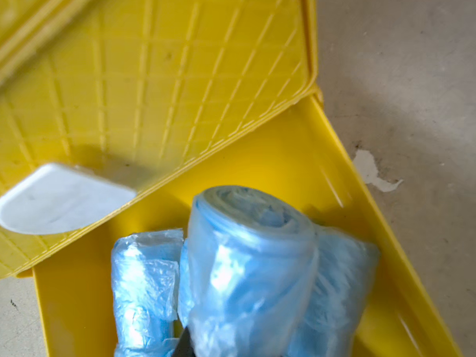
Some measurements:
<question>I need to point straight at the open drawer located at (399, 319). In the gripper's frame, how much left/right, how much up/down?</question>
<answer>right: 0.094m, then down: 0.036m</answer>
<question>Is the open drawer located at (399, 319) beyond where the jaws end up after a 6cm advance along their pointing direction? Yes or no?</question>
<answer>no</answer>
